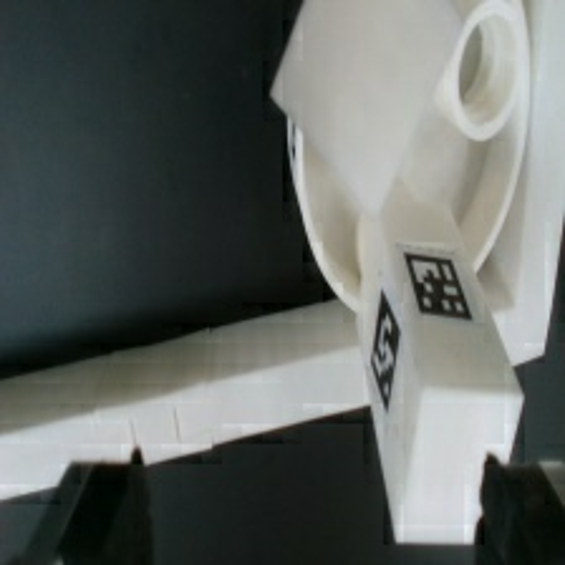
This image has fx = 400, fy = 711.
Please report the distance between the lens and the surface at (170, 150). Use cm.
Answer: 19.1 cm
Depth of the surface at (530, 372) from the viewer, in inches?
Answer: 9.6 in
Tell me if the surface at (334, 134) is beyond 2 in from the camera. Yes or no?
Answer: yes
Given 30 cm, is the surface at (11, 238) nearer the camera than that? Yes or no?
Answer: yes
